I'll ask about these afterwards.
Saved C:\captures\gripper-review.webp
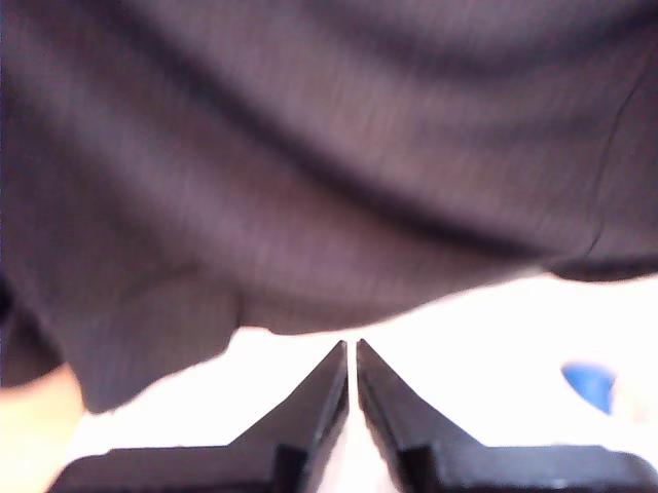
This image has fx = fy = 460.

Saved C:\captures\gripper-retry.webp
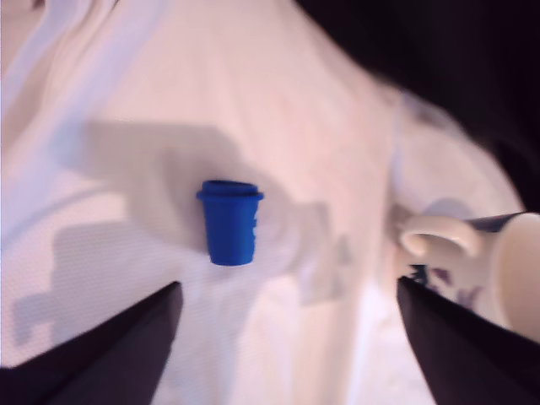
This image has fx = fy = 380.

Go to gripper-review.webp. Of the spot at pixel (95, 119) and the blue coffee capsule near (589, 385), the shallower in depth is the spot at pixel (95, 119).
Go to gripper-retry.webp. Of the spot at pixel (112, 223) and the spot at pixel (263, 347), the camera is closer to the spot at pixel (112, 223).
